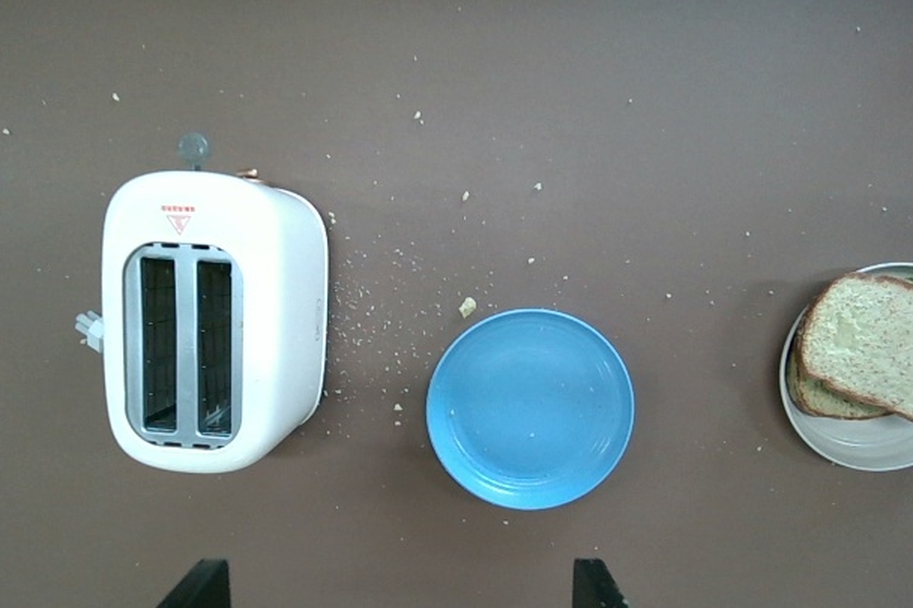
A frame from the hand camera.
**Estimate how far the white toaster sits to the left or right of the gripper tips.**
Left 0.164 m

**Left of the end effector or right of it, where's the blue plate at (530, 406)?**
Right

**Which way in the onboard image, up or down, gets the tool pointing at the white toaster?**
Up

**How much more must the gripper move forward for its fingers to be level with the blue plate?**
About 0.412 m

